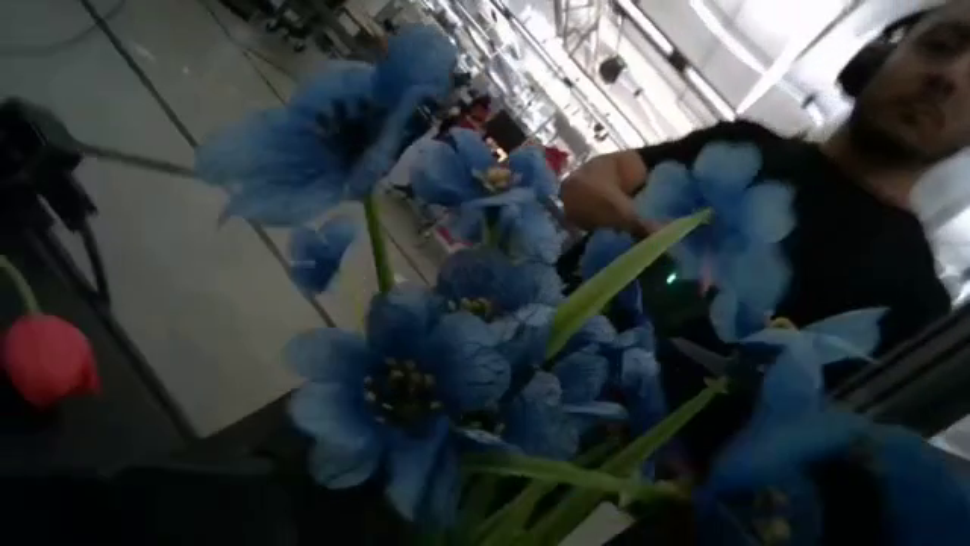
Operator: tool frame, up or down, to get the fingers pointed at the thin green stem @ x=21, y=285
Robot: Shift down.
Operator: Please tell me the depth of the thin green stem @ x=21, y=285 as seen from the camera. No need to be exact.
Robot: It's about 28 centimeters away.
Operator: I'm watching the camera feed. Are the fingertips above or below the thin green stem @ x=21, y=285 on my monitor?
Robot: The fingertips appear below the thin green stem @ x=21, y=285 in the picture.
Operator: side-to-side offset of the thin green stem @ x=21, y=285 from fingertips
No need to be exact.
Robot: Around 28 centimeters to the left.
